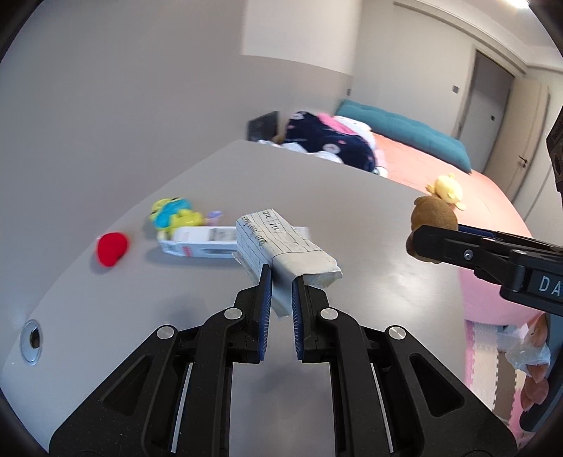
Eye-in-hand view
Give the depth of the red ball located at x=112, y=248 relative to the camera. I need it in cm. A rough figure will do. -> Roughly 19 cm
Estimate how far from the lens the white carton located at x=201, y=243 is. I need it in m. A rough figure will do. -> Roughly 0.21 m
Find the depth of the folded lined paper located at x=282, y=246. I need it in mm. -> Roughly 129 mm
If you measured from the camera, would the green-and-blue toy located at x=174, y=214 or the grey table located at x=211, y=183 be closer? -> The green-and-blue toy
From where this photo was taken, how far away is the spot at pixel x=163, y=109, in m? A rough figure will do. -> Roughly 0.26 m
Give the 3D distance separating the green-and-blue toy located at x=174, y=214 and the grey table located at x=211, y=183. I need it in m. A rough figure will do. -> Roughly 0.12 m
